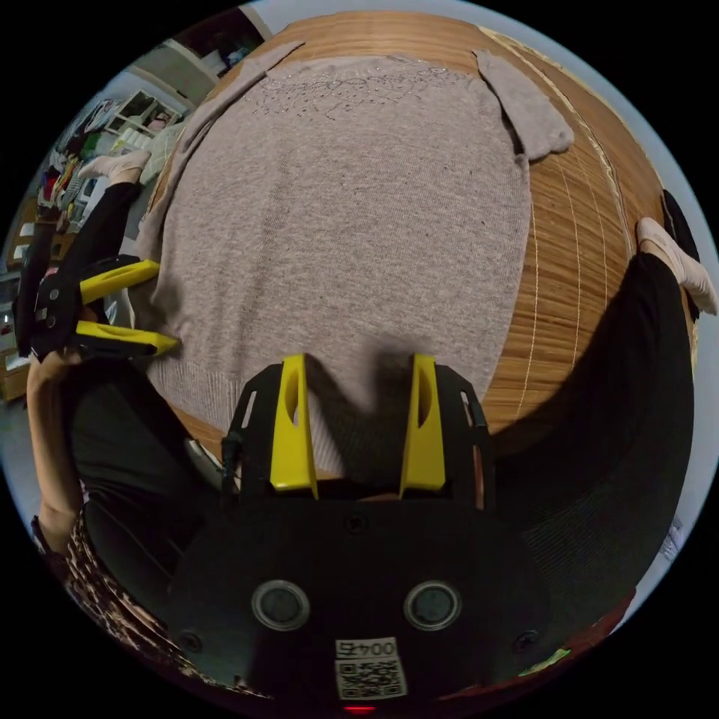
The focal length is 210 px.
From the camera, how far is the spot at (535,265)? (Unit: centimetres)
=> 15.0 cm
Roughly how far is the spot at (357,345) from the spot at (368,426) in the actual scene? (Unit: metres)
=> 0.085 m
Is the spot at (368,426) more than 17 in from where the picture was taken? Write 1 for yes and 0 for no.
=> 0
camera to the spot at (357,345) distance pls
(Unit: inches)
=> 7.7 in
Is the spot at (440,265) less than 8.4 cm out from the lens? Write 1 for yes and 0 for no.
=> 0
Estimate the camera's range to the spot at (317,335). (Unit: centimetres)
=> 19.7 cm
